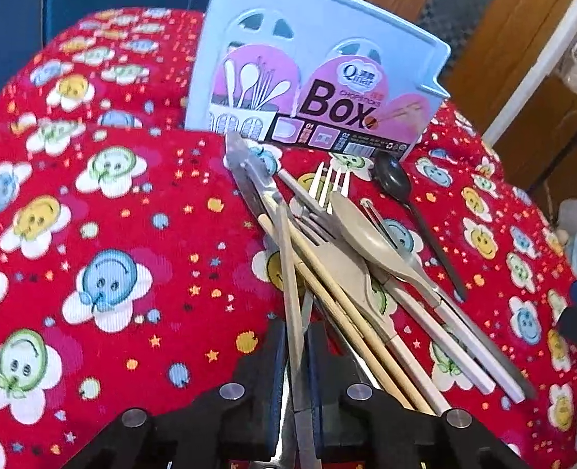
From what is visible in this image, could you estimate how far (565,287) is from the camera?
0.225 metres

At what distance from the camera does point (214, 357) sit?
0.116 meters

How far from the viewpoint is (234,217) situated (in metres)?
0.164

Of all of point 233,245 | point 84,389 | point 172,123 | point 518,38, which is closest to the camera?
point 84,389

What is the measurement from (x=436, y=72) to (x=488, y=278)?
176 mm

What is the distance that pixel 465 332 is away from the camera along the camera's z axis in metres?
0.145

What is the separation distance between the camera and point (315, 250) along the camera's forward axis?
15.0 cm

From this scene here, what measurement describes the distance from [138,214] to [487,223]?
0.856 ft

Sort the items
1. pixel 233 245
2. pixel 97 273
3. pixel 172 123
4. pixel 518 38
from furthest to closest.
1. pixel 518 38
2. pixel 172 123
3. pixel 233 245
4. pixel 97 273

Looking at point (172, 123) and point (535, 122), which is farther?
point (535, 122)

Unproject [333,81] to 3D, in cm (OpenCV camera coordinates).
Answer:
(2.8, -9.6, 18.4)

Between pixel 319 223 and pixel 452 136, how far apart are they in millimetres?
266

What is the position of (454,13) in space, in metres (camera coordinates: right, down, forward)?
(0.709, -0.980, 1.007)

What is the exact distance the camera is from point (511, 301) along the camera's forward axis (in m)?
0.184

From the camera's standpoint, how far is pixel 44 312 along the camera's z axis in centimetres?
10.2

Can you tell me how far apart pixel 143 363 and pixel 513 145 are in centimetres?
149.1

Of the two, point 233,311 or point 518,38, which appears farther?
point 518,38

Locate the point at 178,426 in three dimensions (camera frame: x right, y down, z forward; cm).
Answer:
(-2.7, 4.5, 6.3)

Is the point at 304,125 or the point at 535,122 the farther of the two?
the point at 535,122

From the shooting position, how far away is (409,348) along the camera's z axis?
0.466 ft

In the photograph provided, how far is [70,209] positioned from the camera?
0.134m

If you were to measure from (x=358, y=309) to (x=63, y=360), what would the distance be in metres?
0.131

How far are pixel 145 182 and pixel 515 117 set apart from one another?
154.4 cm
